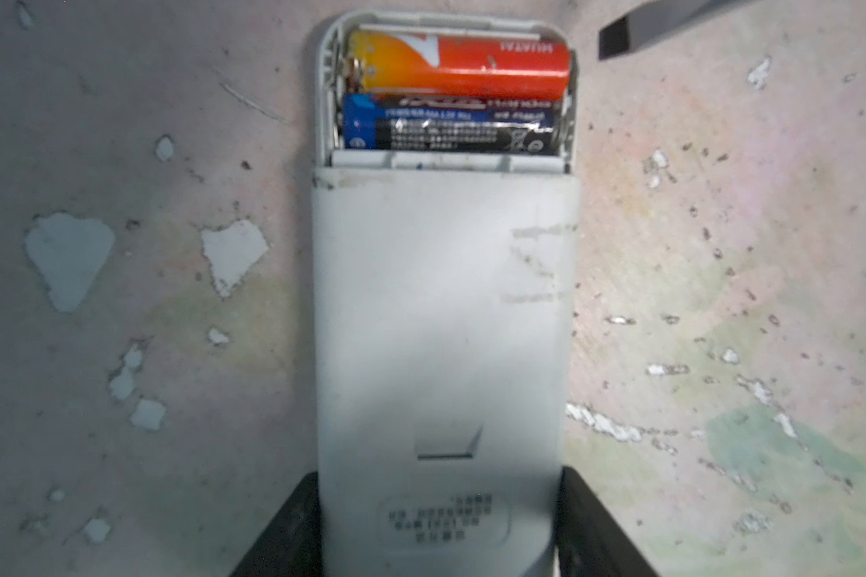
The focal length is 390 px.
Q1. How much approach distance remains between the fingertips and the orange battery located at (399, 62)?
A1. about 2.4 cm

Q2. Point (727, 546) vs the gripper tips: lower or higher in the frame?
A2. lower

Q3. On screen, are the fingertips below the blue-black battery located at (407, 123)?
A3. yes

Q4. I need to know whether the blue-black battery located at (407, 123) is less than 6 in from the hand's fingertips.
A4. yes

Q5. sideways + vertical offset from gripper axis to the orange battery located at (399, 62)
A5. 0.6 cm to the left; 8.5 cm up

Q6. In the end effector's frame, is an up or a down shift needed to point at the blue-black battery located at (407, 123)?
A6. up

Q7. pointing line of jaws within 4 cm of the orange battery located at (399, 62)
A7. no

